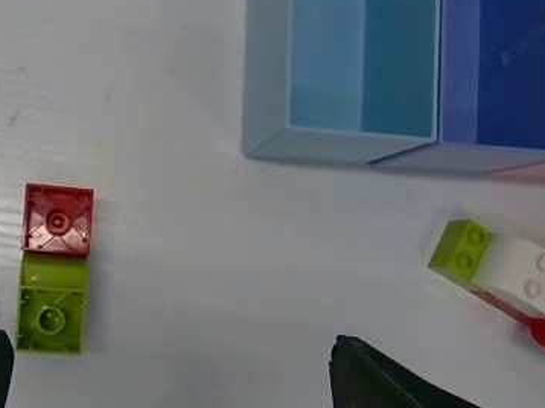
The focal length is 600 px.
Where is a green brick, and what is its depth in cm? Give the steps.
Position in the image: (463, 244)
Endpoints: (452, 281), (477, 224)
Size in the image = √((477 - 452)² + (281 - 224)²) = 62 px
Real size ≈ 3.5 cm
Depth = focal length · real size / size in the image = 600 · 3.5 / 62 = 33.9 cm
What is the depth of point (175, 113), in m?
0.323
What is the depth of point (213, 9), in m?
0.326
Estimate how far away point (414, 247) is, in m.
0.353
